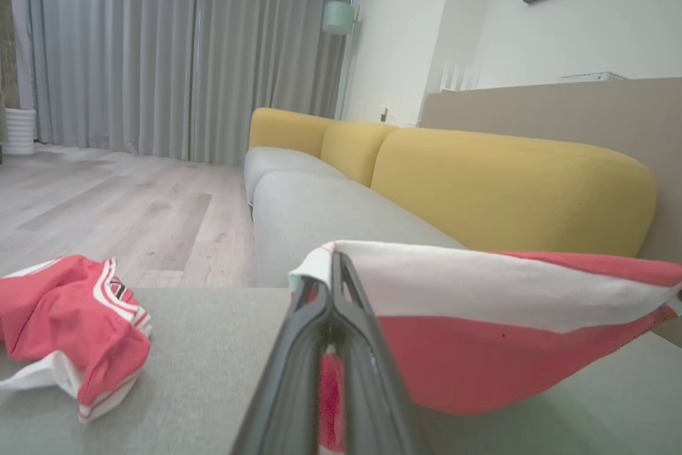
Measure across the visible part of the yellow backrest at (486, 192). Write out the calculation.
True size: about 112.1 cm
Edges: (372, 180), (653, 210)
Apparent size = sqrt((653 - 372)^2 + (210 - 180)^2) = 283 px
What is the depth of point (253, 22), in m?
3.162
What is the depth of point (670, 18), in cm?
95.5
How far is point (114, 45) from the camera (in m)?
2.944
